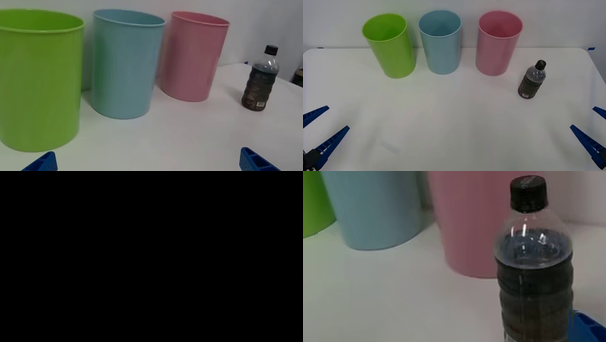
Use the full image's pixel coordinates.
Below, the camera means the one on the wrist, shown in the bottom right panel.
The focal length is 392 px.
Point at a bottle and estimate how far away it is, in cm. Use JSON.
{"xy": [535, 289], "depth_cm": 33.3}
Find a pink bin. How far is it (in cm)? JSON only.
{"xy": [482, 176], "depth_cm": 46.3}
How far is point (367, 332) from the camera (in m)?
0.48
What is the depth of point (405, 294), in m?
0.53
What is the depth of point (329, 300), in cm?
55.1
